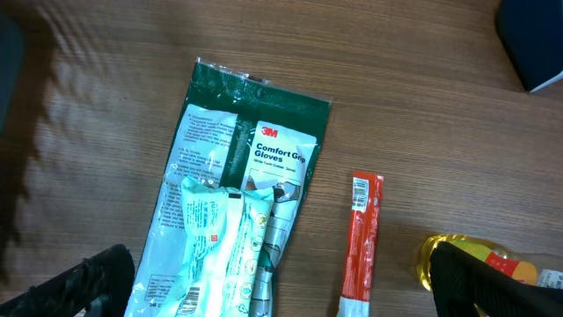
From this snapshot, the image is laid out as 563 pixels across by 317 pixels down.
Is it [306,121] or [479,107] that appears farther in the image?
[479,107]

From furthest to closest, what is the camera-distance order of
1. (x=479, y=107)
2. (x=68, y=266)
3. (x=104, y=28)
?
1. (x=479, y=107)
2. (x=104, y=28)
3. (x=68, y=266)

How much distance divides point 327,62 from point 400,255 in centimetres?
21.6

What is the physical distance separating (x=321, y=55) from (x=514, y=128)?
237mm

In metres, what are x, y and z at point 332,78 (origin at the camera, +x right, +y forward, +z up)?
(0.053, 0.304, 0.086)

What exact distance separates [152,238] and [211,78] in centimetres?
15.8

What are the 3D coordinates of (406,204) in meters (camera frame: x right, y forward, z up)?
(0.130, 0.298, -0.048)

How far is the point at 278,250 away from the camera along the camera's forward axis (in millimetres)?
257

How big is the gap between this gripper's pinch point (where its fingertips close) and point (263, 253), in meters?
0.165

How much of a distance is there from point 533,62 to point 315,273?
334mm

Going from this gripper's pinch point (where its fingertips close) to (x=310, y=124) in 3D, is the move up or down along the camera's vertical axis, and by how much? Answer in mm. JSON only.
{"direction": "up", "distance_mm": 68}

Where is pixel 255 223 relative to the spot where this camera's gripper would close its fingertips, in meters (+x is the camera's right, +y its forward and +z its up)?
(-0.022, 0.147, -0.020)

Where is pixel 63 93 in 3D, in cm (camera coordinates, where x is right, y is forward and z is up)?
(-21.0, 27.0, 6.3)

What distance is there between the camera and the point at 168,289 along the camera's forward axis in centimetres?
24.4

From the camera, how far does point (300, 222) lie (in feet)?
0.928

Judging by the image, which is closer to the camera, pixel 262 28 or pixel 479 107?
pixel 262 28

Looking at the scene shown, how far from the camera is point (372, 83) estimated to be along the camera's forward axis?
0.309 metres

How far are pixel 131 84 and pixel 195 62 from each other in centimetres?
6.6

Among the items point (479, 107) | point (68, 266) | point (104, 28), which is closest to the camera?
point (68, 266)

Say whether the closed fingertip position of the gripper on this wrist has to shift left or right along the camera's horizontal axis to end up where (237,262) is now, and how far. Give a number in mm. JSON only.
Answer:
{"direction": "left", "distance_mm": 36}

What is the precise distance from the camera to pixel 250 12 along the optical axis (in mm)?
302

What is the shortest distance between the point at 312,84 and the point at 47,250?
294mm

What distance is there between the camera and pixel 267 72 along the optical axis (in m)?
0.296

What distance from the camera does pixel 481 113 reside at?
0.321 metres

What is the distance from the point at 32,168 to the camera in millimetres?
260

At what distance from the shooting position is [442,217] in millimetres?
301

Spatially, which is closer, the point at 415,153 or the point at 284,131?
the point at 284,131
